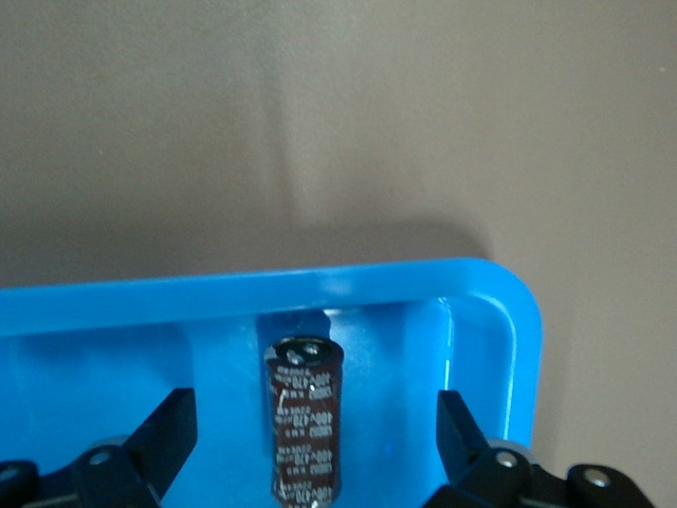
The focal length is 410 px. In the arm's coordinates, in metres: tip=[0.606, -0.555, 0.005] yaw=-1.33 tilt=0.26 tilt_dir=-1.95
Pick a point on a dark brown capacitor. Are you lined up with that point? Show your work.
Dark brown capacitor: at (305, 423)
Going straight down, the gripper lands at: (316, 413)
Error right in the picture: about -0.006 m
Error up in the picture: about 0.008 m (measured parallel to the ground, though from here the point appears below the landing spot)
Picture right, in the arm's axes = (cos(yaw), sin(yaw)) = (cos(-1.33), sin(-1.33)) = (0.238, -0.971)
Picture up, in the arm's axes = (-sin(yaw), cos(yaw)) = (0.971, 0.238)
Move = error right * picture right + error up * picture up = -0.006 * (0.238, -0.971) + 0.008 * (0.971, 0.238) = (0.006, 0.008) m
New position = tip + move = (0.606, -0.555) + (0.006, 0.008) = (0.612, -0.547) m
Distance to move = sqrt(0.006^2 + 0.008^2) = 0.010 m
Lined up (within 0.02 m)? 0.010 < 0.02, so yes
